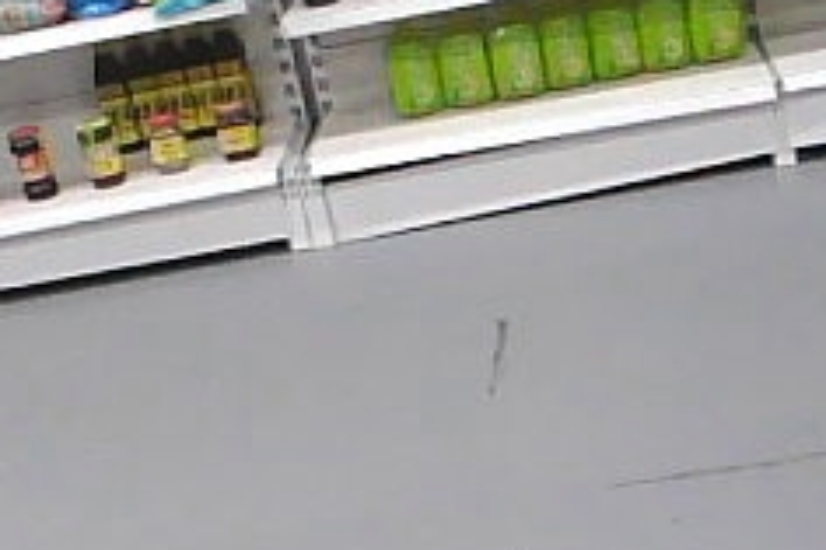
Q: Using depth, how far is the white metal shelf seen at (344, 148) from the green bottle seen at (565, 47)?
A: 46.9 cm.
